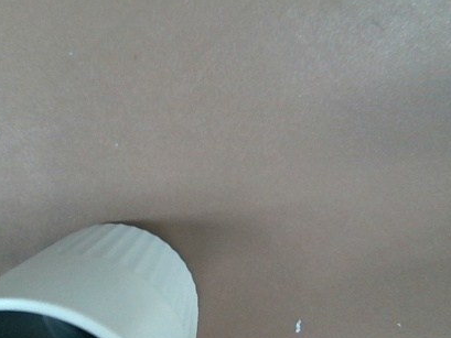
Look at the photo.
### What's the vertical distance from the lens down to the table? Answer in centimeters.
18.4 cm

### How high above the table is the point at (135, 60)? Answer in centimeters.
0.0 cm

